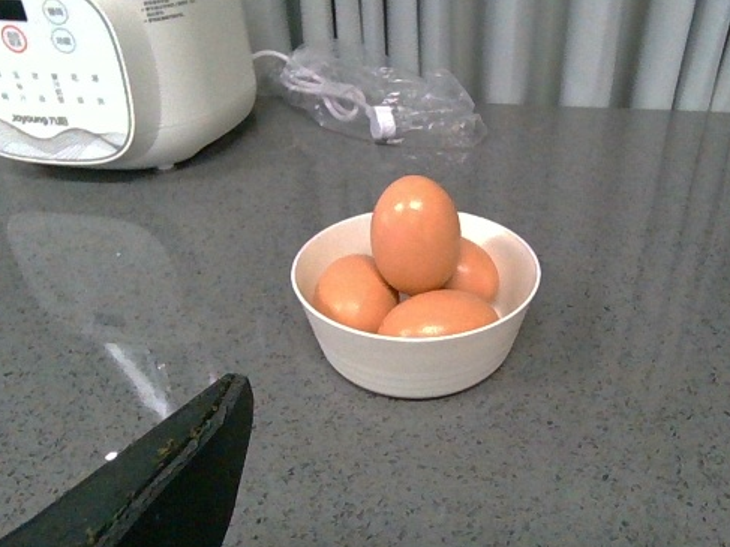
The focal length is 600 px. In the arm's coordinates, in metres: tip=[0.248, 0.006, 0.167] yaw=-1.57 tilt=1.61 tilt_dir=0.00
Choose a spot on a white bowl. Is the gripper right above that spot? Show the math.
White bowl: pixel (445, 364)
Where the gripper would land: below the picture
Offset right in the picture ≈ -0.005 m
Offset up in the picture ≈ 0.123 m
Picture right, in the arm's axes = (cos(yaw), sin(yaw)) = (cos(-1.57), sin(-1.57)) = (0.001, -1.000)
Picture up, in the arm's axes = (-sin(yaw), cos(yaw)) = (1.000, 0.001)
Move = offset right × picture right + offset up × picture up = -0.005 × (0.001, -1.000) + 0.123 × (1.000, 0.001) = (0.123, 0.005) m
Goal = tip + move = (0.248, 0.006) + (0.123, 0.005) = (0.371, 0.011) m
Length of the move = √(0.123² + 0.005²) = 0.123 m
Lined up (within 0.02 m)? 0.123 ≥ 0.02, so no
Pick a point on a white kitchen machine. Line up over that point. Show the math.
White kitchen machine: pixel (102, 54)
Where the gripper would land: below the picture
Offset right in the picture ≈ -0.241 m
Offset up in the picture ≈ 0.354 m
Picture right, in the arm's axes = (cos(yaw), sin(yaw)) = (cos(-1.57), sin(-1.57)) = (0.001, -1.000)
Picture up, in the arm's axes = (-sin(yaw), cos(yaw)) = (1.000, 0.001)
Move = offset right × picture right + offset up × picture up = -0.241 × (0.001, -1.000) + 0.354 × (1.000, 0.001) = (0.354, 0.241) m
Goal = tip + move = (0.248, 0.006) + (0.354, 0.241) = (0.602, 0.247) m
Length of the move = √(0.354² + 0.241²) = 0.428 m
Lined up already (within 0.02 m)? 0.428 ≥ 0.02, so no
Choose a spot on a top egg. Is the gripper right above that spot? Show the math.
Top egg: pixel (415, 227)
Where the gripper would land: below the picture
Offset right in the picture ≈ -0.018 m
Offset up in the picture ≈ 0.165 m
Picture right, in the arm's axes = (cos(yaw), sin(yaw)) = (cos(-1.57), sin(-1.57)) = (0.001, -1.000)
Picture up, in the arm's axes = (-sin(yaw), cos(yaw)) = (1.000, 0.001)
Move = offset right × picture right + offset up × picture up = -0.018 × (0.001, -1.000) + 0.165 × (1.000, 0.001) = (0.165, 0.018) m
Goal = tip + move = (0.248, 0.006) + (0.165, 0.018) = (0.413, 0.024) m
Length of the move = √(0.165² + 0.018²) = 0.166 m
Lined up (within 0.02 m)? 0.166 ≥ 0.02, so no
